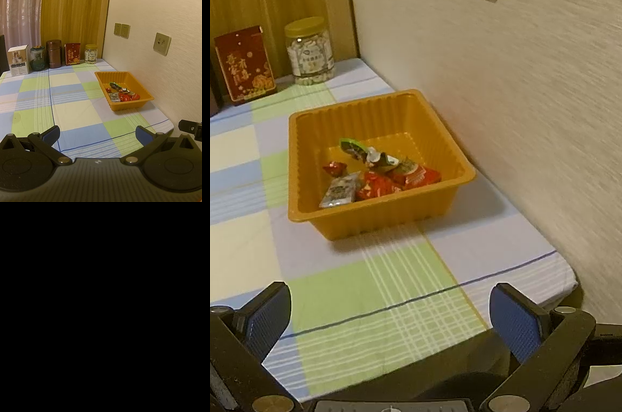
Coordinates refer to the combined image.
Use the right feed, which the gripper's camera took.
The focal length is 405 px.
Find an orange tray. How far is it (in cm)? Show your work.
Pixel: (305, 164)
Endpoints: (289, 183), (458, 145)
Apparent size = √((458 − 289)² + (183 − 145)²) = 173 px
True size ≈ 21.3 cm
Distance = focal length × true size ÷ apparent size = 405 × 21.3 ÷ 173 = 49.9 cm
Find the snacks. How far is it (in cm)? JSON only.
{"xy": [375, 175], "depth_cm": 54.0}
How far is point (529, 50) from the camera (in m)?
0.372
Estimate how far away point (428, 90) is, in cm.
65.1
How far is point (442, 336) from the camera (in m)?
0.360
